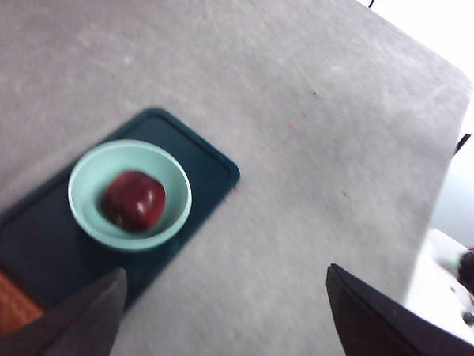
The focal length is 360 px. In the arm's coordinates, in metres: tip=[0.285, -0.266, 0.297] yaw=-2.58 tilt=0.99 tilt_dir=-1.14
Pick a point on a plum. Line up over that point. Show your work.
Plum: pixel (133, 200)
Spot straight below the gripper: below the image
Gap right in the image ≈ -0.059 m
Gap up in the image ≈ 0.160 m
Image right, in the arm's axes = (cos(yaw), sin(yaw)) = (cos(-2.58), sin(-2.58)) = (-0.846, -0.533)
Image up, in the arm's axes = (-sin(yaw), cos(yaw)) = (0.533, -0.846)
Move = gap right × image right + gap up × image up = -0.059 × (-0.846, -0.533) + 0.160 × (0.533, -0.846) = (0.135, -0.104) m
New position = tip + move = (0.285, -0.266) + (0.135, -0.104) = (0.420, -0.370) m
Length of the move = √(0.135² + (-0.104)²) = 0.170 m
Already lined up (within 0.02 m)? 0.170 ≥ 0.02, so no
